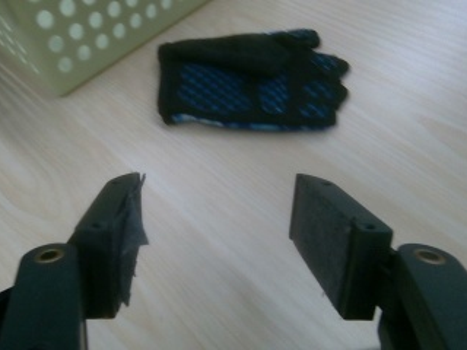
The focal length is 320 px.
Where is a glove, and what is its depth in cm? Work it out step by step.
Location: (251, 80)
Endpoints: (159, 80), (340, 80)
Apparent size = 340 - 159 = 181 px
Actual size ≈ 11.6 cm
Distance = focal length × actual size / apparent size = 320 × 11.6 / 181 = 20.5 cm
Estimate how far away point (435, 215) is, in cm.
15.8
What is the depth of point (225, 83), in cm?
19.9
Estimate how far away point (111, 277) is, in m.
0.069
